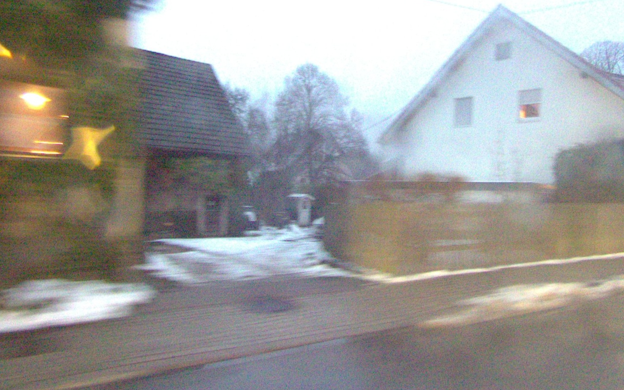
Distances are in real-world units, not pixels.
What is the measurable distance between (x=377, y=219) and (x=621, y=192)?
8.51m

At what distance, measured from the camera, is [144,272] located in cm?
892

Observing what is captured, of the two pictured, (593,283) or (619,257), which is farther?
(619,257)

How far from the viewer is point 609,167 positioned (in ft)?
38.7

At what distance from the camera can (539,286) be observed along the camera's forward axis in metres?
6.44

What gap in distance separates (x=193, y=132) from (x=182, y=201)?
9.76ft

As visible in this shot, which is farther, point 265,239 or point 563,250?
point 265,239

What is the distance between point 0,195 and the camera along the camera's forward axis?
565 centimetres

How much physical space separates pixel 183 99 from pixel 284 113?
8.10 m

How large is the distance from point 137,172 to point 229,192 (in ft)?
43.1

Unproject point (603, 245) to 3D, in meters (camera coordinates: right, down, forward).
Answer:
(7.14, 1.19, 10.41)

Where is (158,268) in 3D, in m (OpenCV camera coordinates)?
(-3.44, 1.58, 9.58)

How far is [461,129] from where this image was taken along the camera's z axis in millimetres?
19705

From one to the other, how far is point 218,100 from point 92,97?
16.1 meters

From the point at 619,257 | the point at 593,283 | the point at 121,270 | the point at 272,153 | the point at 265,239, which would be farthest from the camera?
the point at 272,153

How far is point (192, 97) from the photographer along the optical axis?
21.0 metres

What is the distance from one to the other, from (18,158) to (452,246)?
22.9 feet

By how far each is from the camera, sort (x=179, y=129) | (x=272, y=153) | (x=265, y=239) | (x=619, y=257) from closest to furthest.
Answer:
(x=619, y=257) < (x=265, y=239) < (x=179, y=129) < (x=272, y=153)

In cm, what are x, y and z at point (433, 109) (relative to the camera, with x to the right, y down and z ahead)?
(585, -395, 2062)

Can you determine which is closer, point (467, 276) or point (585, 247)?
point (467, 276)

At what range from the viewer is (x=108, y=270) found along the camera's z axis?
6504 millimetres

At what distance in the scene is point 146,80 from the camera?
6845mm

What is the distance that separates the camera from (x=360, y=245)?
26.3 feet
